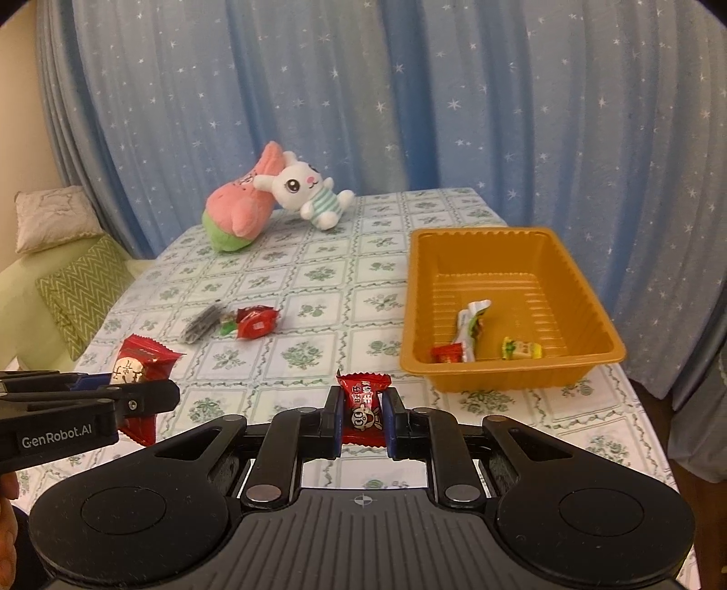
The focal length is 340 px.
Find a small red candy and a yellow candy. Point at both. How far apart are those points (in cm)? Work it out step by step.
Small red candy: pixel (364, 402), depth ~ 12.6 cm
Yellow candy: pixel (521, 348), depth ~ 33.8 cm
Offset across the image ~ 17.1 cm
Depth offset = 33.8 - 12.6 = 21.2 cm
Straight-line distance = sqrt(offset across the image**2 + depth offset**2) = sqrt(17.1**2 + 21.2**2) = 27.2 cm
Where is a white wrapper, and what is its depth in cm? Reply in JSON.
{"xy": [470, 325], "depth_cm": 35.9}
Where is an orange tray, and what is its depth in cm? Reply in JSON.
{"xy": [586, 313], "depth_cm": 30.6}
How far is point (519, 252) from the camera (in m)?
0.452
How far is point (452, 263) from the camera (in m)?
0.479
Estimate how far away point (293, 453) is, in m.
0.071
